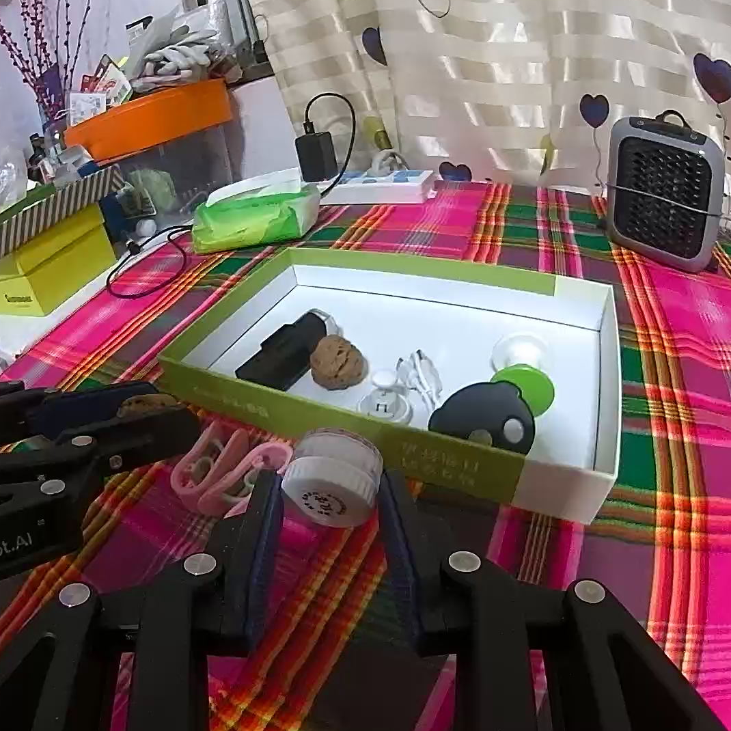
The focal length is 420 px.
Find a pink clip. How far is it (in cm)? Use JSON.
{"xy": [227, 497], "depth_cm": 17.9}
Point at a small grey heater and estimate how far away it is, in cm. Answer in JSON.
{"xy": [664, 194], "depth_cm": 25.3}
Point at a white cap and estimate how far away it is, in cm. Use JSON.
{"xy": [334, 493], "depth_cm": 11.0}
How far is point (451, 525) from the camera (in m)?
0.16
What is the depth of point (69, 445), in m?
0.11
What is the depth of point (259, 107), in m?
0.59
